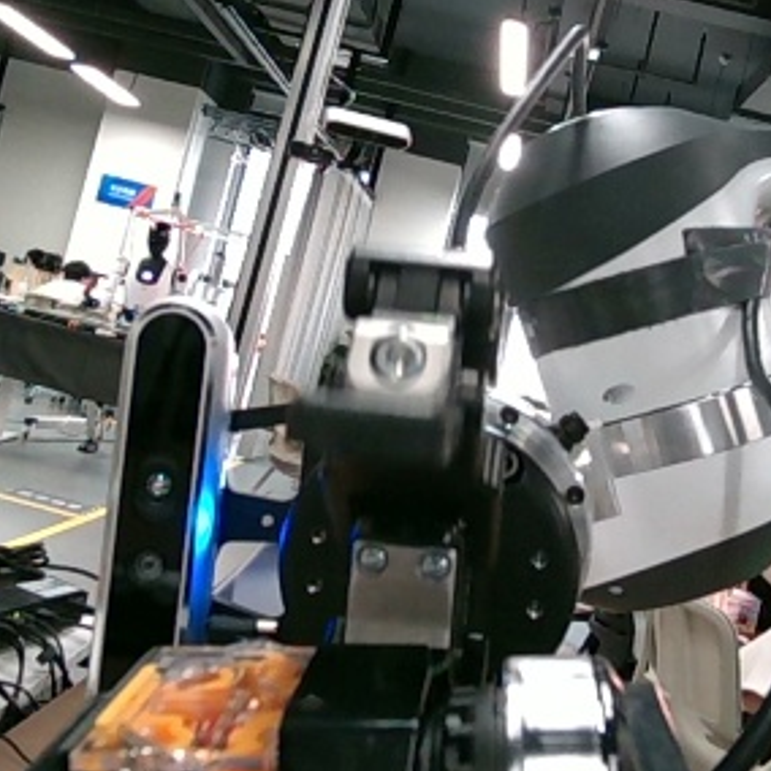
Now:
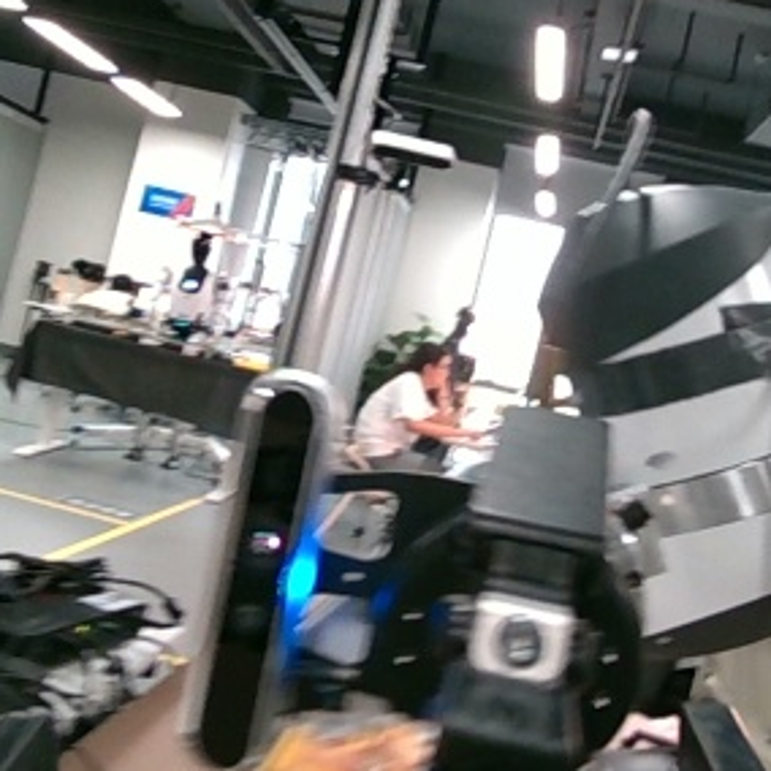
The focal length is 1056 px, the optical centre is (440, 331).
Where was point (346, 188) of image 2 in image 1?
[300, 168]
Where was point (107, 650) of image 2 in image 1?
[44, 637]
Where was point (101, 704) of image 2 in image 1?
[36, 693]
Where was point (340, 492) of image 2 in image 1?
[245, 429]
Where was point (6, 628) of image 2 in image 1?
out of view
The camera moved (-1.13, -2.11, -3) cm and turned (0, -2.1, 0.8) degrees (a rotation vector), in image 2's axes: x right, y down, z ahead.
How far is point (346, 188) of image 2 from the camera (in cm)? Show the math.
Match in image 1: (300, 168)
Lens distortion: small
With the camera's turn undone = (300, 168) rotated by (0, 2.1, -0.8) degrees = (337, 170)
Parallax in y = 170 − 188 = -18 px
Pixels from centre = 170 − 331 = -161 px
Depth = (focal length × move down − pixels from centre × move ahead) / parallax = (1056 × (-2.11) − (-161) × (-3)) / (-18) = (-2228.16 − 483) / (-18) = -2711.16 / (-18) = 150.6 cm
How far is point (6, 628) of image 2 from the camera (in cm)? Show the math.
Match in image 1: out of view, so can't triangulate
Depth by eye ≈ 119.9 cm
